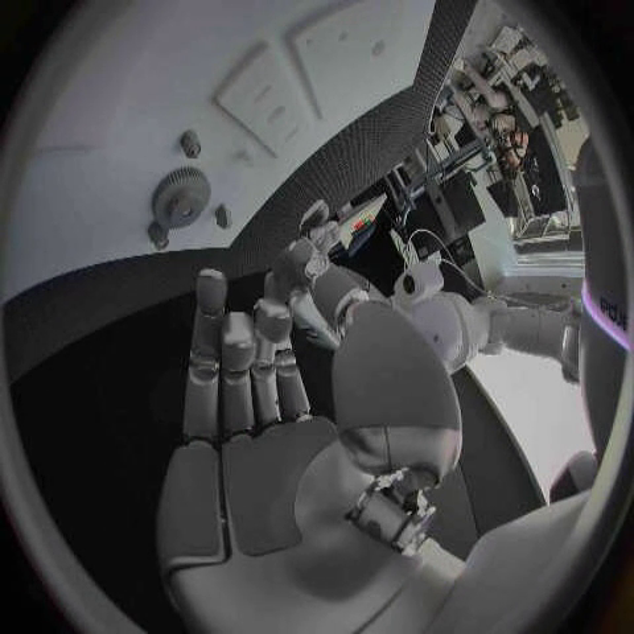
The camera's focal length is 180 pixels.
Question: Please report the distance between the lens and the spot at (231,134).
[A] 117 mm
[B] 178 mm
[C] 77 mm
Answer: [A]

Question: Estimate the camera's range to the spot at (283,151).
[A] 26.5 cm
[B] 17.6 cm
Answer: [B]

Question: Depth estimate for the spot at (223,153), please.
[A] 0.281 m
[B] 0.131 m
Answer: [B]

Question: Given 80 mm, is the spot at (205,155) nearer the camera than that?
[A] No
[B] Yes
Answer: [A]

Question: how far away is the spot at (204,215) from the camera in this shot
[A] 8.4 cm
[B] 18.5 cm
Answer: [B]

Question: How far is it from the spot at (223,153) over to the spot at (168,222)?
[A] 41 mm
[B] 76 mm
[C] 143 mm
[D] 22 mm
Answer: [B]

